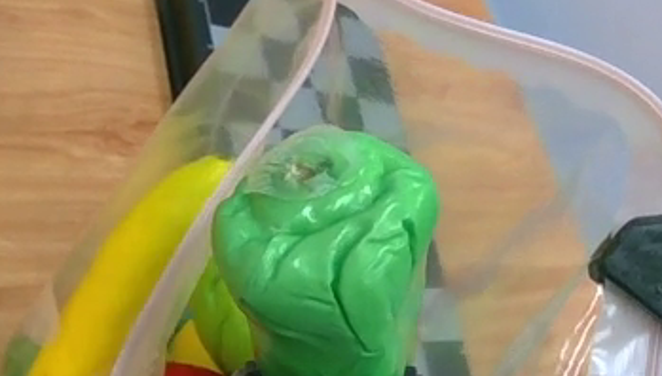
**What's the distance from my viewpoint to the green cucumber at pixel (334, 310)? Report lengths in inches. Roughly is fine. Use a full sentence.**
Along the camera's viewing axis, the green cucumber at pixel (334, 310) is 4 in out.

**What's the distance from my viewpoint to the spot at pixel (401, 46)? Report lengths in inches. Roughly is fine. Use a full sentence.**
Along the camera's viewing axis, the spot at pixel (401, 46) is 8 in out.

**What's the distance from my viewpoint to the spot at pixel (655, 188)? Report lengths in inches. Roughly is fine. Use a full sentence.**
Along the camera's viewing axis, the spot at pixel (655, 188) is 7 in out.

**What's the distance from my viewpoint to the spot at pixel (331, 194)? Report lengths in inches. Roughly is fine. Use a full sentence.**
Along the camera's viewing axis, the spot at pixel (331, 194) is 4 in out.

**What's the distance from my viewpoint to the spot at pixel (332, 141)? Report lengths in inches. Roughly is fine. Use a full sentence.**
Along the camera's viewing axis, the spot at pixel (332, 141) is 4 in out.

